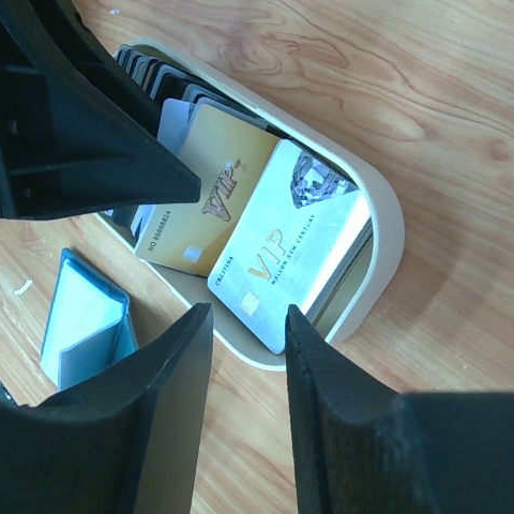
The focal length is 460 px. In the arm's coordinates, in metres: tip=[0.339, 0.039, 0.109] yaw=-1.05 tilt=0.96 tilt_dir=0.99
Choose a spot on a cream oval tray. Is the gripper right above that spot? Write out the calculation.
Cream oval tray: pixel (353, 299)
Spot straight below the gripper: (324, 294)
Offset right in the picture ≈ 0.019 m
Offset up in the picture ≈ 0.001 m
Picture right, in the arm's axes = (cos(yaw), sin(yaw)) = (cos(-1.05), sin(-1.05)) = (0.498, -0.867)
Picture up, in the arm's axes = (-sin(yaw), cos(yaw)) = (0.867, 0.498)
Move = offset right * picture right + offset up * picture up = 0.019 * (0.498, -0.867) + 0.001 * (0.867, 0.498) = (0.010, -0.016) m
Goal = tip + move = (0.339, 0.039) + (0.010, -0.016) = (0.349, 0.023) m
Distance to move = sqrt(0.010^2 + (-0.016)^2) = 0.019 m
Lined up (within 0.02 m)? 0.019 < 0.02, so yes
